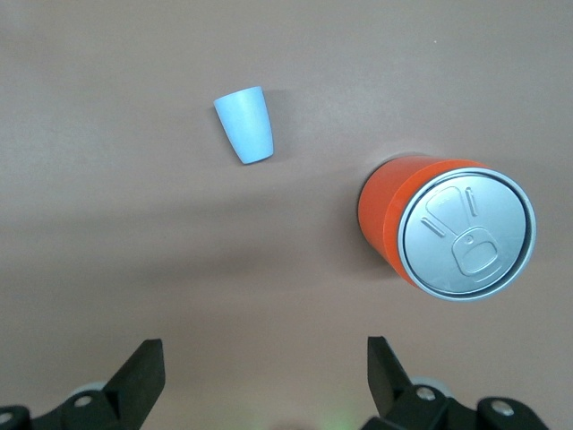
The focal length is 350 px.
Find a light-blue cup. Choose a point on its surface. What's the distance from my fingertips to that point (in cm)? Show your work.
Where the fingertips would meet: pixel (265, 342), depth: about 16.4 cm
Light-blue cup: pixel (242, 109), depth: about 51.7 cm
Ahead = object depth - fingertip depth = 51.7 - 16.4 = 35.3 cm
Right of the fingertips: about -5.9 cm
Down from the fingertips: about -21.9 cm
Distance = sqrt(ahead^2 + right^2 + down^2) = sqrt(35.3^2 + (-5.9)^2 + (-21.9)^2) = 42.0 cm
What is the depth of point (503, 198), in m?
0.403
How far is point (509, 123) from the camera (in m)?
0.577
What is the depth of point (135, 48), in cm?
56.2
